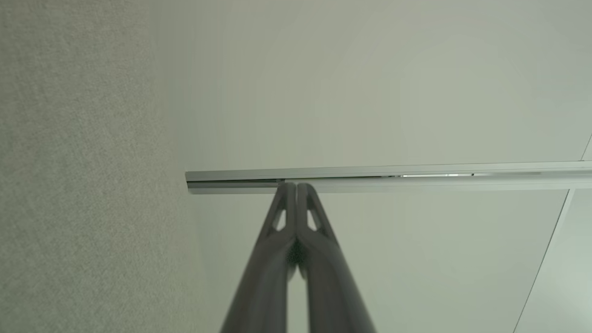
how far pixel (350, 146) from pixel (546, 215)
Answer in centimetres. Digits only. 57.6
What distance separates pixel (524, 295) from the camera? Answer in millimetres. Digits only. 851
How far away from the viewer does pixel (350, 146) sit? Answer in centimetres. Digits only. 70.8
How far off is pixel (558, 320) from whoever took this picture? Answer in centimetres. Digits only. 87.0
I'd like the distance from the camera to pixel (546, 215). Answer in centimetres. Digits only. 76.4
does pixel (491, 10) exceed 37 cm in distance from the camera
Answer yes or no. yes
